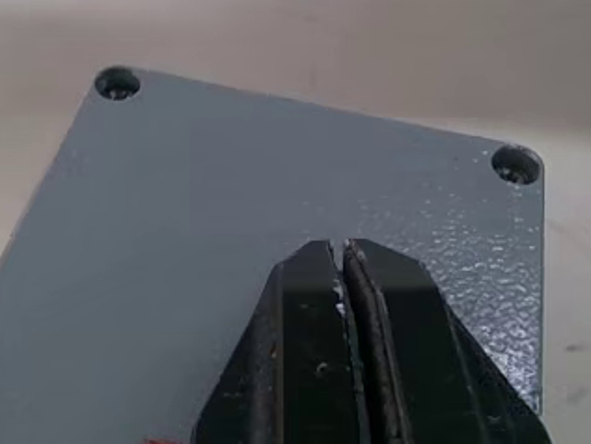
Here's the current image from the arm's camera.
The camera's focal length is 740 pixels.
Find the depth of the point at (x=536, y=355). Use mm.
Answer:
It's about 100 millimeters away.
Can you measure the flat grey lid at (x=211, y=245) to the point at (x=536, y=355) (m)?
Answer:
Approximately 0.05 meters.
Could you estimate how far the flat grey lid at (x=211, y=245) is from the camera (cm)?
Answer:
11 centimeters.
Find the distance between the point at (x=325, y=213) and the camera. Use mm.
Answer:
I'd say 113 millimeters.
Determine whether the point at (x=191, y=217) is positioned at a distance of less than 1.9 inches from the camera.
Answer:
No.
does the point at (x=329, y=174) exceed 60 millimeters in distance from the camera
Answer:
Yes.
